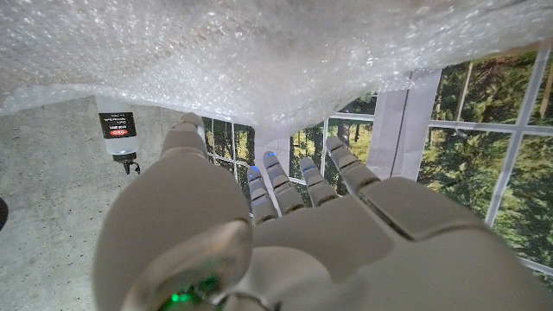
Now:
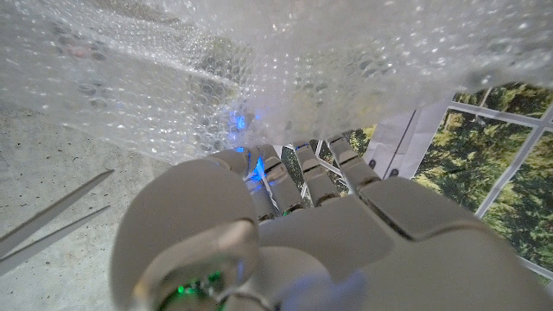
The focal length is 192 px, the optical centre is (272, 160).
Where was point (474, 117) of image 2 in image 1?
[455, 130]
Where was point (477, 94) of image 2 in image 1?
[451, 111]
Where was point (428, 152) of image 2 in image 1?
[421, 169]
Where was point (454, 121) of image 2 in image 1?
[438, 137]
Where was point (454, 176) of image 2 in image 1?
[452, 189]
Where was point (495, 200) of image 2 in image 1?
[500, 208]
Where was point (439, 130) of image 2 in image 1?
[426, 147]
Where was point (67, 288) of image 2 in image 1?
out of view
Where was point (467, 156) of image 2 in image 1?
[459, 168]
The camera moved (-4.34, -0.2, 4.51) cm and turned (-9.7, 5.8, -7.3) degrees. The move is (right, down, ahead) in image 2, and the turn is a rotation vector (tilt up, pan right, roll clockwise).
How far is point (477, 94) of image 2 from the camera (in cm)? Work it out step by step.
In image 1: (451, 111)
Lens distortion: small, but non-square pixels can throw off triangulation
Estimated depth ≈ 33.0 cm
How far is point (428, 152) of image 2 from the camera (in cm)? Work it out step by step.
In image 1: (421, 169)
Lens distortion: small
Corrected for the turn = (421, 169) rotated by (9.7, -5.8, 7.3) degrees = (392, 153)
Parallax in x = 392 − 428 = -36 px
Pixels from centre = 392 − 272 = 120 px
Depth = (focal length × move right − pixels from centre × move ahead) ÷ parallax = (192 × (-4.34) − 120 × 4.51) ÷ (-36) = (-833.28 − 541.2) ÷ (-36) = -1374.48 ÷ (-36) = 38.2 cm
